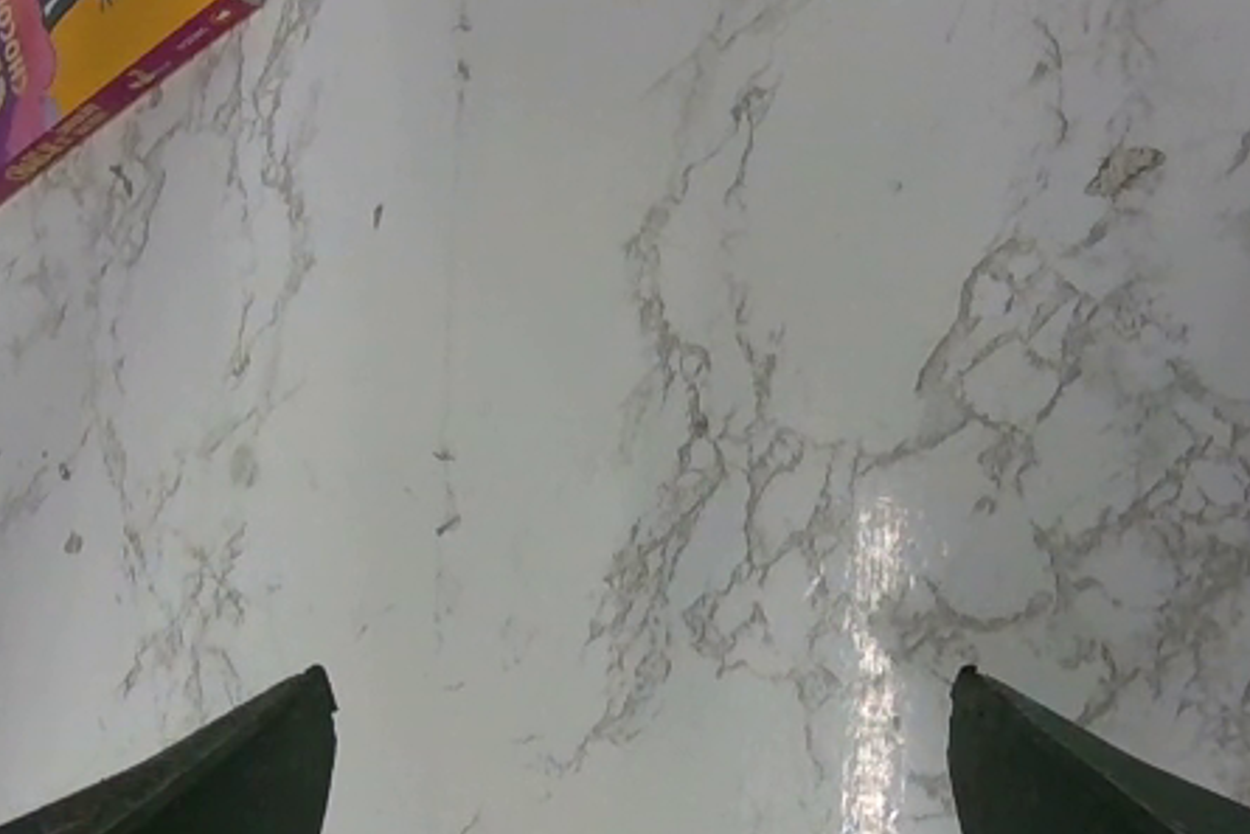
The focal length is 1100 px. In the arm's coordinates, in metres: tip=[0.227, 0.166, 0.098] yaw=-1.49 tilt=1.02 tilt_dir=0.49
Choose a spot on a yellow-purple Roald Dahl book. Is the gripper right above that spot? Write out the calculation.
Yellow-purple Roald Dahl book: pixel (26, 29)
Where the gripper would land: (876, 663)
Offset right in the image: about -0.279 m
Offset up in the image: about 0.199 m
Image right, in the arm's axes = (cos(yaw), sin(yaw)) = (cos(-1.49), sin(-1.49)) = (0.081, -0.997)
Image up, in the arm's axes = (-sin(yaw), cos(yaw)) = (0.997, 0.081)
Move = offset right * image right + offset up * image up = -0.279 * (0.081, -0.997) + 0.199 * (0.997, 0.081) = (0.176, 0.294) m
New position = tip + move = (0.227, 0.166) + (0.176, 0.294) = (0.403, 0.460) m
Length of the move = sqrt(0.176^2 + 0.294^2) = 0.343 m
Lined up (within 0.02 m)? 0.343 >= 0.02, so no
